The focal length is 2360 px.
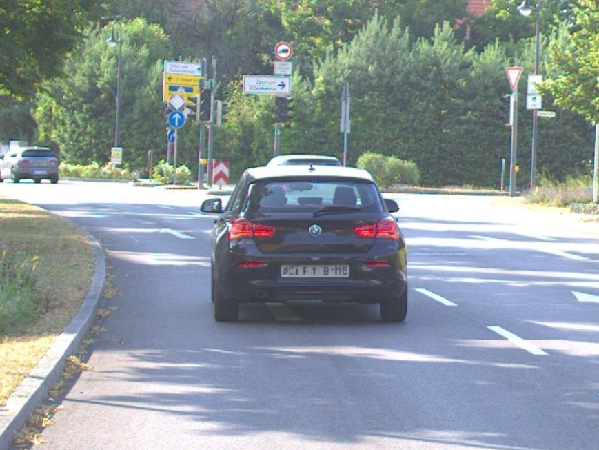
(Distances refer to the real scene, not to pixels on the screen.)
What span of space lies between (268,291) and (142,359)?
3.16m

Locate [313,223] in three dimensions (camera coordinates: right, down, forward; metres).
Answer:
(0.12, -0.01, 20.66)

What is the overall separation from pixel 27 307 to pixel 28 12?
17.2 metres

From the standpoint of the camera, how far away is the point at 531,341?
64.8ft

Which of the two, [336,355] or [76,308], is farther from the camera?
[76,308]

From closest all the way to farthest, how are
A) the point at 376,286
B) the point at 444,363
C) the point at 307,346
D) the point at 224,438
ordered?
the point at 224,438 → the point at 444,363 → the point at 307,346 → the point at 376,286

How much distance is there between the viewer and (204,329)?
20.7m

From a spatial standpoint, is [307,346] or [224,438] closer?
[224,438]

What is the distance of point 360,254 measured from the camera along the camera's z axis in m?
20.9

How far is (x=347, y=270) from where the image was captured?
2080 centimetres

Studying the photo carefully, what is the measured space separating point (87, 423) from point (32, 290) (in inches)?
263

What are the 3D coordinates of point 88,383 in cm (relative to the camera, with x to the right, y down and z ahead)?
(-142, 106, 1606)

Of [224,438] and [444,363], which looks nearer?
[224,438]

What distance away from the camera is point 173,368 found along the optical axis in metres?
17.1

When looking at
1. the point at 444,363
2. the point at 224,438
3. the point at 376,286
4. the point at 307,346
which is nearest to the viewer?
the point at 224,438

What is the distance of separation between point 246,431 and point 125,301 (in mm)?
11386

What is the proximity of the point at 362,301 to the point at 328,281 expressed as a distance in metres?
0.39

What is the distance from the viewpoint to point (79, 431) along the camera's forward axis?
13.2m

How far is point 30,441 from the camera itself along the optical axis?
1248 centimetres

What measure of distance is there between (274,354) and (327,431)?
5.15 m

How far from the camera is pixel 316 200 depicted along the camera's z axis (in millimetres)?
21072

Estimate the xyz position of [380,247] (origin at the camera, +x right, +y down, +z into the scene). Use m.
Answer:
(0.72, 0.20, 21.01)

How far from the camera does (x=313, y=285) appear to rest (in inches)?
814
